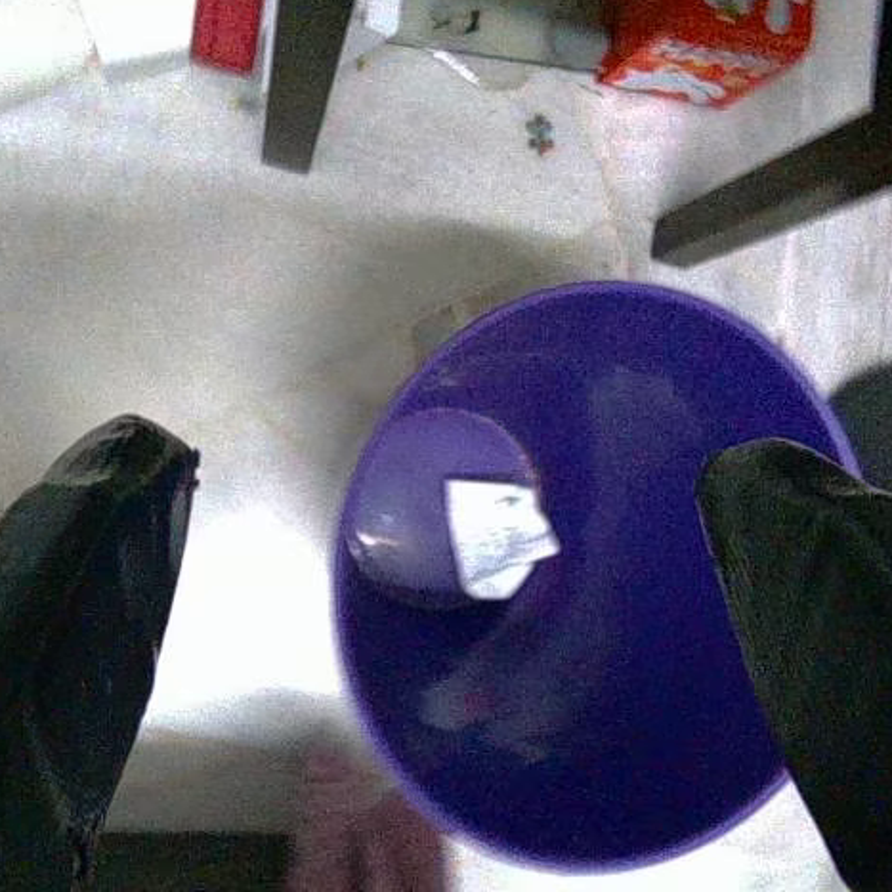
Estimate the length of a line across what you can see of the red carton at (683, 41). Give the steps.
Real span ≈ 13.9 cm
Edge pixels: (610, 41), (812, 41)
Apparent span = 812 - 610 = 202 px
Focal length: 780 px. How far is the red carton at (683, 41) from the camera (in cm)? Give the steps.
Distance from the camera = focal length · real span / apparent span = 780 · 13.9 / 202 = 53.7 cm
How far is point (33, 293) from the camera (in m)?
0.567
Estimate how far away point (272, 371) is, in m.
0.597
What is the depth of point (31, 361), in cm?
56.7
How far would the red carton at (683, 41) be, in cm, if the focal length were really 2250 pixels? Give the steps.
Distance from the camera = focal length · real span / apparent span = 2250 · 13.9 / 202 = 154.8 cm
